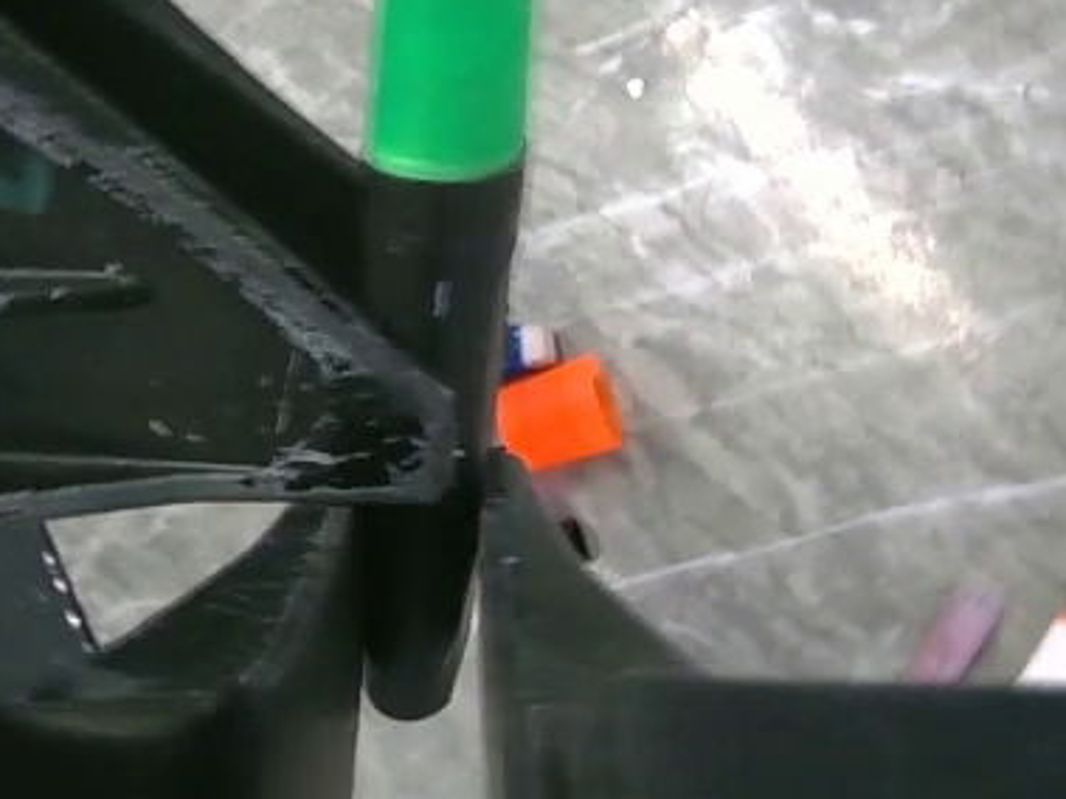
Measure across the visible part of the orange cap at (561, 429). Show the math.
True size ≈ 2.7 cm
Edges: (542, 372), (572, 463)
Apparent size = √((572 - 542)² + (463 - 372)²) = 96 px
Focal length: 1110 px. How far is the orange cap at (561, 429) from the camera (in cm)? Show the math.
Depth = focal length × true size / apparent size = 1110 × 2.7 / 96 = 31.2 cm
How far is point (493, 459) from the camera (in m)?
0.138
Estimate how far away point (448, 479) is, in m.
0.120
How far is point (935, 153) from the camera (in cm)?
29.1
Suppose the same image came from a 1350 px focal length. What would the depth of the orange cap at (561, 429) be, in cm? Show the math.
Depth = focal length × true size / apparent size = 1350 × 2.7 / 96 = 38.0 cm
